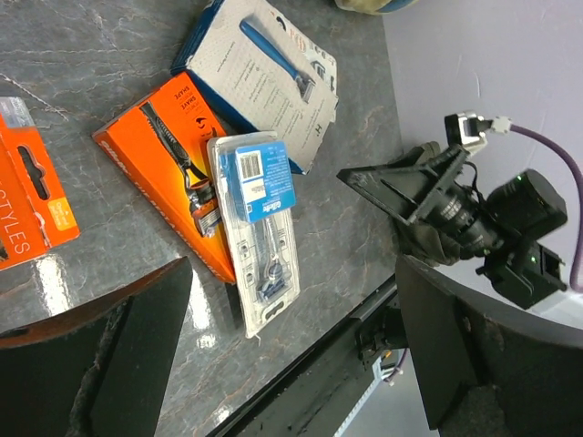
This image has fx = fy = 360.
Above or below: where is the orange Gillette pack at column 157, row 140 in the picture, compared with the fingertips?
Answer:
Above.
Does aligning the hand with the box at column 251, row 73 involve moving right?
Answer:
No.
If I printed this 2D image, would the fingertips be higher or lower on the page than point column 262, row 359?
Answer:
Higher.
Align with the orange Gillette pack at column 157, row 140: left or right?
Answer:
left
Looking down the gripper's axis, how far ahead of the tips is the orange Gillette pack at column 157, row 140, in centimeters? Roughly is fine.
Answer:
15
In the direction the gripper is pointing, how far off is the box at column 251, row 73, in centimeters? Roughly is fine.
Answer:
26
